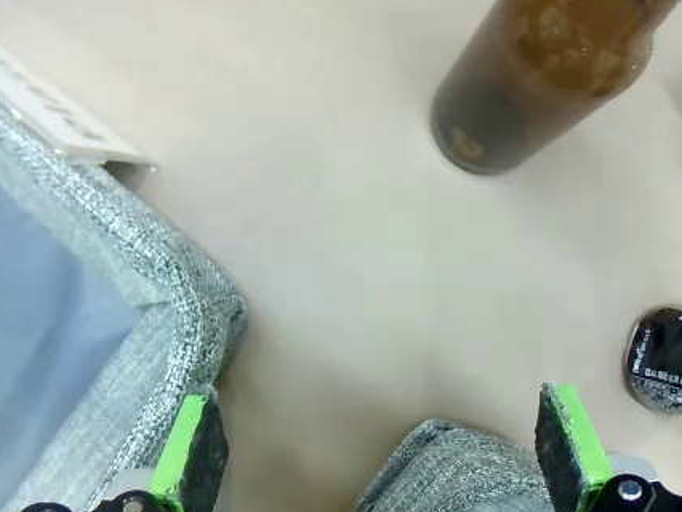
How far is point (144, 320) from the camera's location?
0.747ft

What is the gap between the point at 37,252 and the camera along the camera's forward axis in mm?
238

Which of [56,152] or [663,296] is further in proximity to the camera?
[663,296]

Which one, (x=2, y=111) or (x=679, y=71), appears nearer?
(x=2, y=111)

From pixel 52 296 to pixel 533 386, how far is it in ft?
0.735

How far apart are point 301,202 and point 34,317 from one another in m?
0.132

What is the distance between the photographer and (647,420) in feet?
0.864

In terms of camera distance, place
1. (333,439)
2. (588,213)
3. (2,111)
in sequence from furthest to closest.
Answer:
(588,213)
(333,439)
(2,111)

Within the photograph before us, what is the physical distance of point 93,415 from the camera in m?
0.219

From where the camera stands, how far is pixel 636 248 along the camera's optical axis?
274 mm

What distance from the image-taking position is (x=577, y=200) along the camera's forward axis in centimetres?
27.4

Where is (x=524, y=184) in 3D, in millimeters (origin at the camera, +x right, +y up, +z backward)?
(89, 35, -272)

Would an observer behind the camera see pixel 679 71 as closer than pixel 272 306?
No

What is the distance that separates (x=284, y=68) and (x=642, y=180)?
0.194 metres

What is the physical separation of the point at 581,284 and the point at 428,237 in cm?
8.1

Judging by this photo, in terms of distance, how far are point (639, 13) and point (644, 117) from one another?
0.538 feet

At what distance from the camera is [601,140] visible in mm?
279

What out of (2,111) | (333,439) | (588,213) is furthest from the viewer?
(588,213)

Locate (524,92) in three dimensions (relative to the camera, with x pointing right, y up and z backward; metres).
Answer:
(0.062, 0.056, -0.185)

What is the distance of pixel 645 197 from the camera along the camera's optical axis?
278 mm

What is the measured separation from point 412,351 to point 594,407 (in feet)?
0.322

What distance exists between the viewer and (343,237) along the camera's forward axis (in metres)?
0.261

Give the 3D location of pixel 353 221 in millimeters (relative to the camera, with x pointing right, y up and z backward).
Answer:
(5, 15, -262)
